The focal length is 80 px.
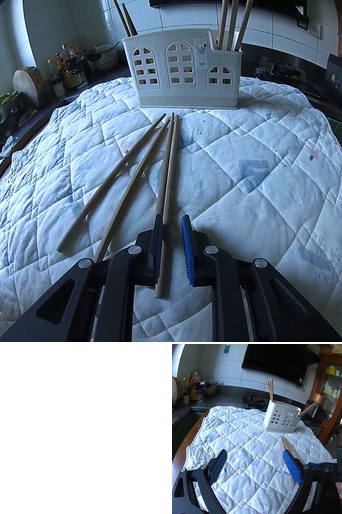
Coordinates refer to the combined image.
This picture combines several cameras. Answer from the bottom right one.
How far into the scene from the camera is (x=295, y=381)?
916 millimetres

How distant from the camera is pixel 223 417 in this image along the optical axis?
40.5 centimetres

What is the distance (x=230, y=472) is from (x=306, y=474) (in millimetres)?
188

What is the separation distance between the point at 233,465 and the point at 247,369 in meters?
1.045

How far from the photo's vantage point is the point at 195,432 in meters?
0.267

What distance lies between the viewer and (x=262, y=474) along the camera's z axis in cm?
20.2

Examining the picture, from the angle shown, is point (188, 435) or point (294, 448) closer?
point (188, 435)

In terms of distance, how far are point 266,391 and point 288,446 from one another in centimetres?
92.0

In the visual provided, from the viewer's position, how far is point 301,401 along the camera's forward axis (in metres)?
1.186

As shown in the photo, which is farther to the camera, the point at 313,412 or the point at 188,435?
the point at 313,412

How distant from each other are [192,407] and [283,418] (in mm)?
658

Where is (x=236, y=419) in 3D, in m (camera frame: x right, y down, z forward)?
(-0.108, -0.048, 0.418)

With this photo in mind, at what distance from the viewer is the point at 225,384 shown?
0.878 metres

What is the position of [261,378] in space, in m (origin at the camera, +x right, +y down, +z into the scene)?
(0.065, -0.668, 0.908)

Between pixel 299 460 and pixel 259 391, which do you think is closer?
pixel 299 460

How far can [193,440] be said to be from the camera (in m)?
0.225

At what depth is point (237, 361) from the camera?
721mm
